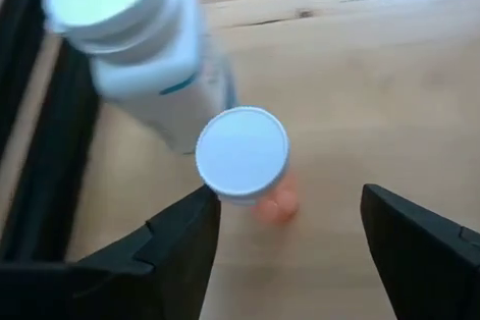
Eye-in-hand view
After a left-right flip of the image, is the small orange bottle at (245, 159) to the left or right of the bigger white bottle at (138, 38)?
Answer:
Left
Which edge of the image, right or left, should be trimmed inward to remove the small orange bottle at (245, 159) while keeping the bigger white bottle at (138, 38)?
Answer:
Right
